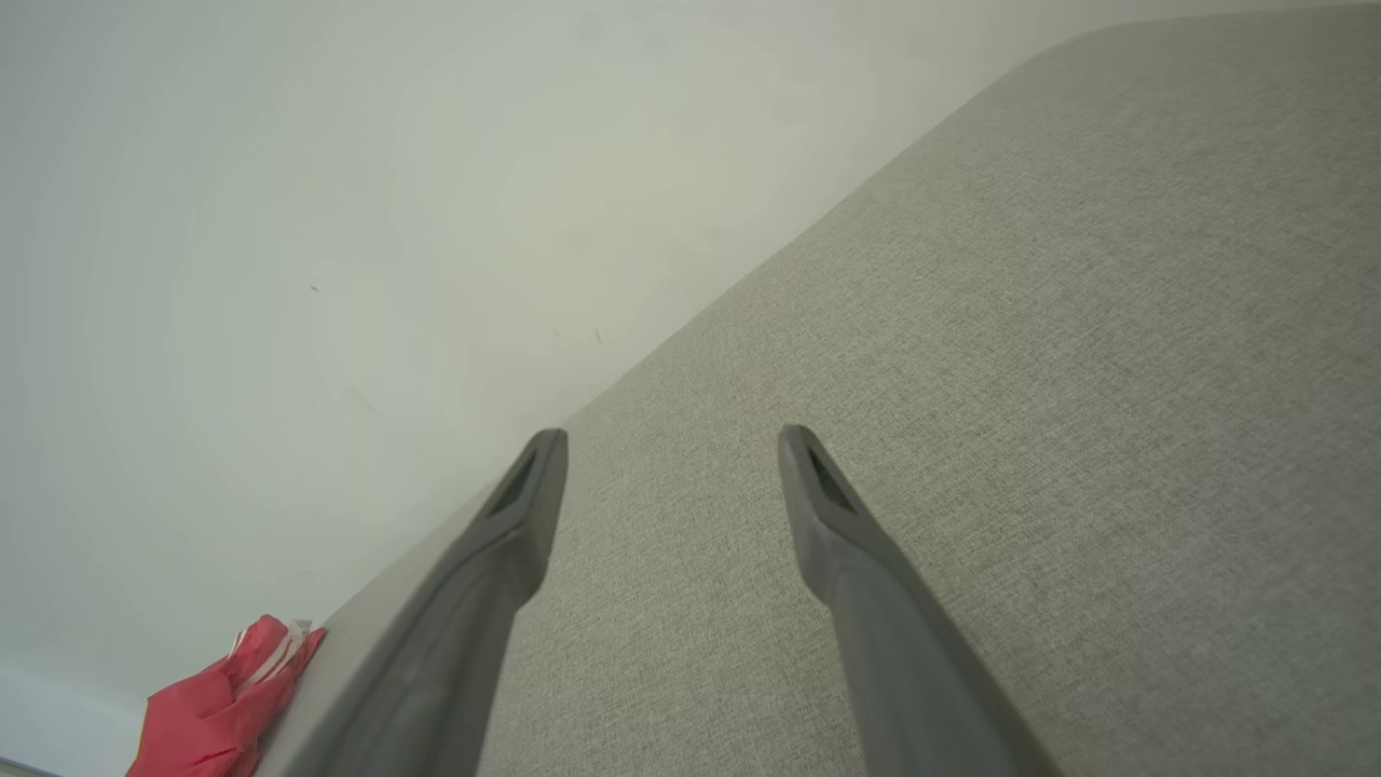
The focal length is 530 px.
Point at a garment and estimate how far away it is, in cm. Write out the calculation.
Position in the image: (221, 706)
Edge pixels: (181, 680), (270, 726)
Size in pixels = √((270 − 181)² + (726 − 680)²) = 100 px
True size ≈ 9.0 cm
Distance from the camera = focal length × true size ÷ size in pixels = 530 × 9.0 ÷ 100 = 47.7 cm
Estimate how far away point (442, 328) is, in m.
0.62
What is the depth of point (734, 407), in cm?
30.9
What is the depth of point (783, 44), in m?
0.51
